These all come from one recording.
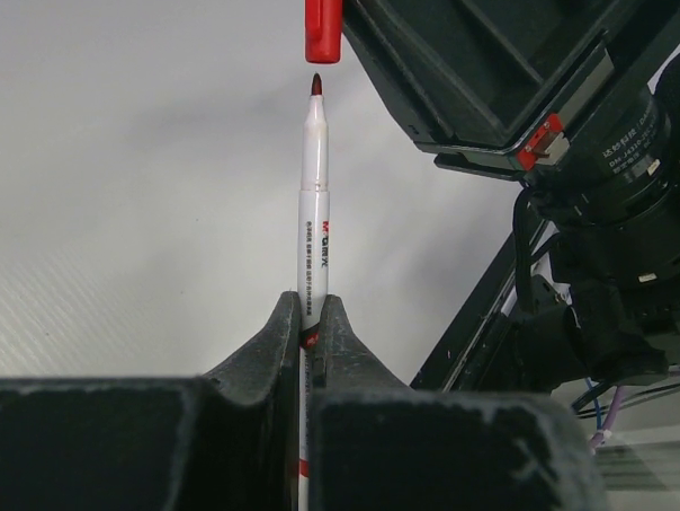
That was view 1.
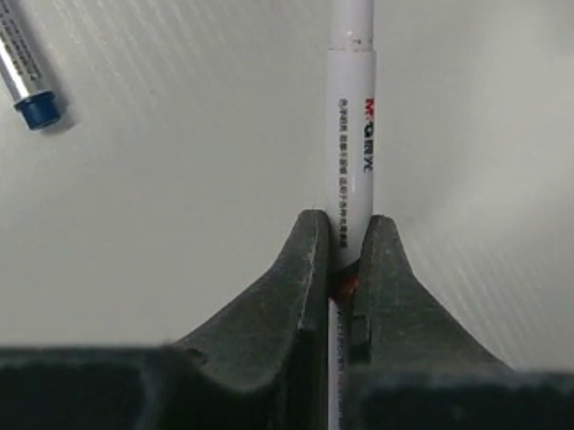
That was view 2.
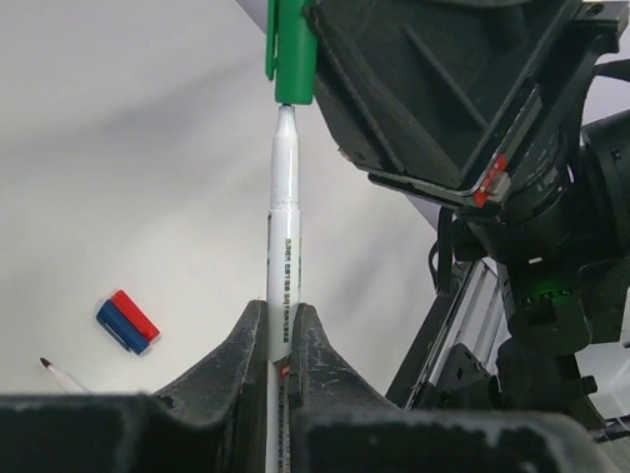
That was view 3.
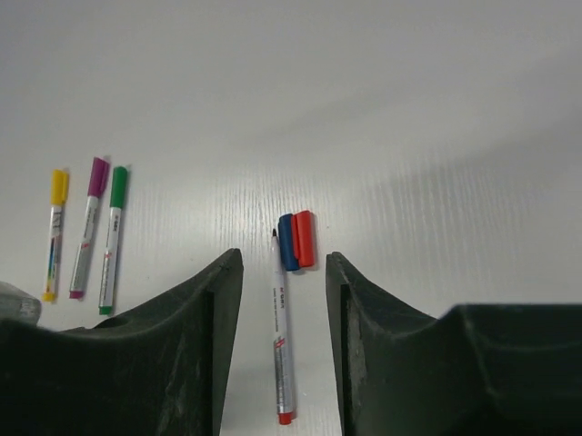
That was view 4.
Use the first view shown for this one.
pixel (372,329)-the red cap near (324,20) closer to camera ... the red cap near (324,20)
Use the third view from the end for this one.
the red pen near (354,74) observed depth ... 0.137 m
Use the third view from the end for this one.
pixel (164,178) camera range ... 0.207 m
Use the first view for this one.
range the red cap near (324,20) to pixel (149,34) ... 0.319 m
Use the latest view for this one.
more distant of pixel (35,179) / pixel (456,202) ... pixel (35,179)
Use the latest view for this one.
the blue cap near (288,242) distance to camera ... 0.262 m
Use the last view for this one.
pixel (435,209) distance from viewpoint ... 0.237 m
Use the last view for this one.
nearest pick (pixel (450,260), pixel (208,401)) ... pixel (208,401)
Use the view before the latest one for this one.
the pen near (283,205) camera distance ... 0.138 m
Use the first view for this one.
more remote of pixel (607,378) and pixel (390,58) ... pixel (607,378)
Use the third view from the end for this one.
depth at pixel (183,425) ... 0.043 m
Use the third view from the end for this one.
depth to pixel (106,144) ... 0.204 m
